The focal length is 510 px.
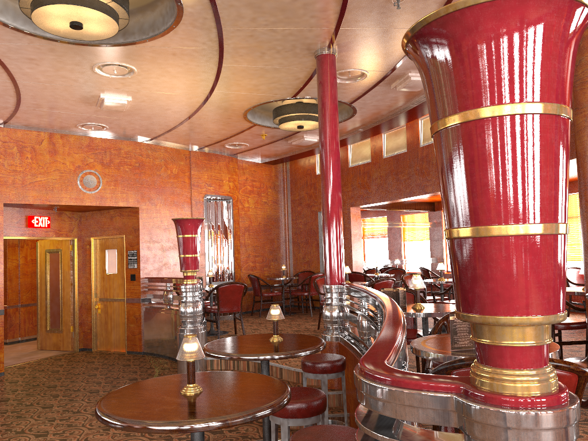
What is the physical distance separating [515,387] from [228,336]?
6.76 meters

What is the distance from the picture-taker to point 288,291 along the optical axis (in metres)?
10.3

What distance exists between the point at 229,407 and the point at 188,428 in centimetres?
21

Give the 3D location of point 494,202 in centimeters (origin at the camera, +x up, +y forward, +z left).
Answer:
(5, 98, -39)

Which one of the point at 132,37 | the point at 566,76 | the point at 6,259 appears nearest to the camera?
the point at 566,76

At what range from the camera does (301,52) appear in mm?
5171

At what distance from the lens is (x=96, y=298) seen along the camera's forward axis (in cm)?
898

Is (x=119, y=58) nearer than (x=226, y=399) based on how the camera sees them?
No

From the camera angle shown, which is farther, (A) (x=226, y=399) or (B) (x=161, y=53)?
(B) (x=161, y=53)

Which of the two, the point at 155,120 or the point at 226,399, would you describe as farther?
the point at 155,120

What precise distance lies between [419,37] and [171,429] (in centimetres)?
155

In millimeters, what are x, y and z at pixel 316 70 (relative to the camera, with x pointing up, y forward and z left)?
(1749, 5685, -247)

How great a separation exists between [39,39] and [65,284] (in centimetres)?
545

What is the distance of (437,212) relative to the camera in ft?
38.2

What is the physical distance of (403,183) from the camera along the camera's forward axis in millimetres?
8714

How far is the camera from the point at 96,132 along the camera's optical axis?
8.06 m

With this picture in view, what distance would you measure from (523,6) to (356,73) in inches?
204

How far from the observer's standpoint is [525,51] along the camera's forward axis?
0.95 meters

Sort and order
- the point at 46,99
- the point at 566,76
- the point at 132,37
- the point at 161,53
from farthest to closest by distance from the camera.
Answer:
the point at 46,99
the point at 161,53
the point at 132,37
the point at 566,76

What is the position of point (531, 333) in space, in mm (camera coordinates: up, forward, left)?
(-207, 996, -464)

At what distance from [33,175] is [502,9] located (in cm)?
793

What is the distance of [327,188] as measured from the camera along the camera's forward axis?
501 cm

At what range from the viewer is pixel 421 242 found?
11.4 metres
